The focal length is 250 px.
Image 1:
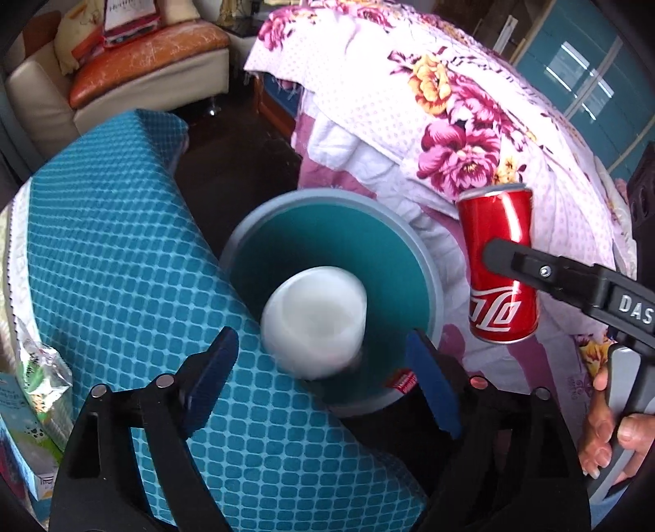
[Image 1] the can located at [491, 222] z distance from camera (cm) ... 11.4
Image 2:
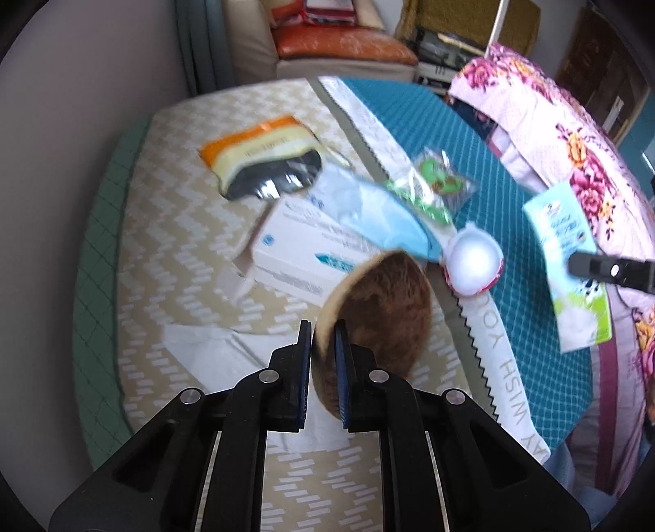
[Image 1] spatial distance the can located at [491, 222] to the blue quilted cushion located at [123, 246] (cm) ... 25.7
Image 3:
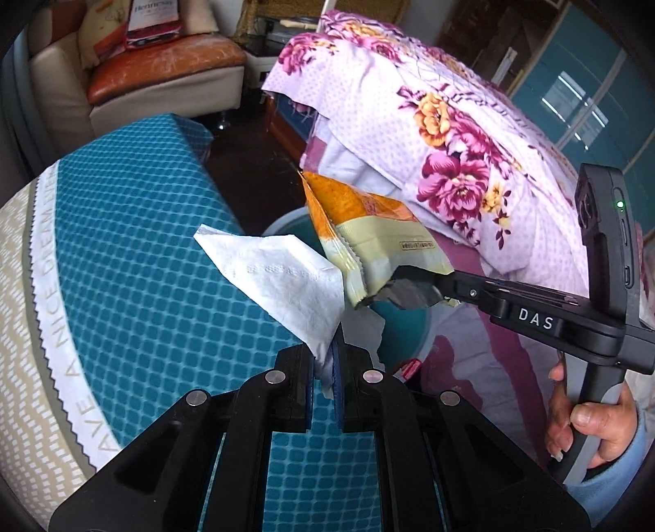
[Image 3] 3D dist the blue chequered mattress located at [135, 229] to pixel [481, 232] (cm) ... 42.6
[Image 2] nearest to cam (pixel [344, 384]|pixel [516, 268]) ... pixel [344, 384]
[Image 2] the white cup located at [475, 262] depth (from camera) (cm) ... 18.5
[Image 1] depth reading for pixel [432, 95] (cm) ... 25.0
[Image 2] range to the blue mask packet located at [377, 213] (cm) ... 18.3
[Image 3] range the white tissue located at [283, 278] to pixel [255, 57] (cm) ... 134.8
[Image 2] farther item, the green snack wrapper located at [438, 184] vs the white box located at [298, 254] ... green snack wrapper
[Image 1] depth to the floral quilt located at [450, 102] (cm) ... 23.2
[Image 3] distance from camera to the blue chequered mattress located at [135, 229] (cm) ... 18.5
